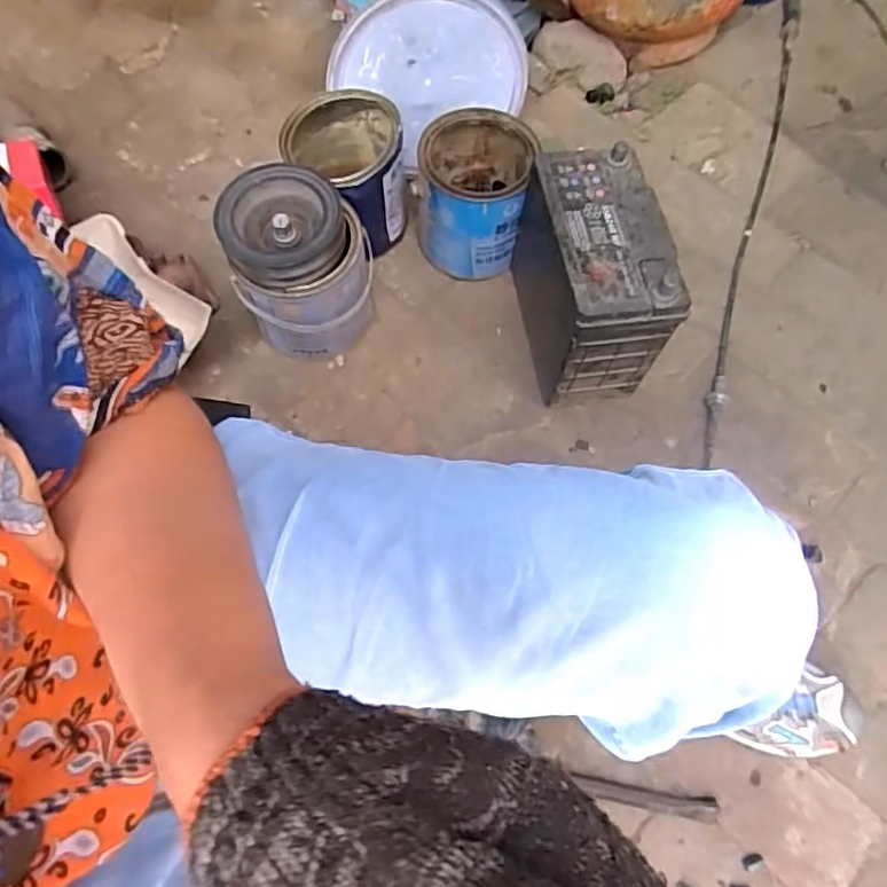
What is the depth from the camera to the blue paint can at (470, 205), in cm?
90.3
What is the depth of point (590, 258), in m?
0.738
